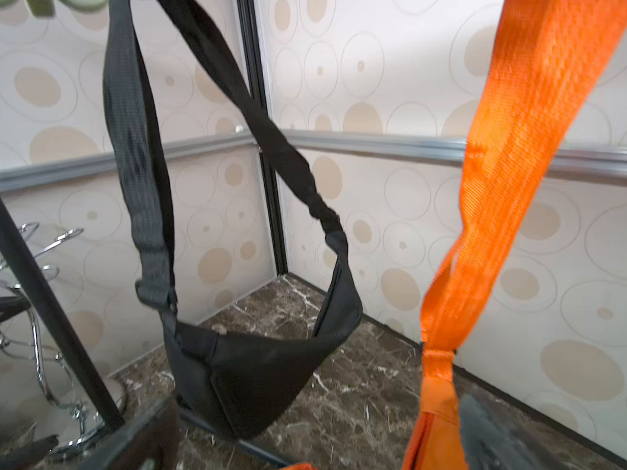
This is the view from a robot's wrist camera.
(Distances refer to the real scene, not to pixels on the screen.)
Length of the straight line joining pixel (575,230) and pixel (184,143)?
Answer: 0.762 m
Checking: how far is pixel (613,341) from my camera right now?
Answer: 0.425 m
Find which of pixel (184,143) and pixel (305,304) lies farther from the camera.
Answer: Pixel (305,304)
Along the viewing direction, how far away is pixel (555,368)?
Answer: 0.495 m
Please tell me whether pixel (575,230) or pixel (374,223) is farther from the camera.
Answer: Pixel (374,223)
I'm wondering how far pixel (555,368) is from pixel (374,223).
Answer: 0.415 m
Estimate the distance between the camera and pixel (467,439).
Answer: 0.087 m
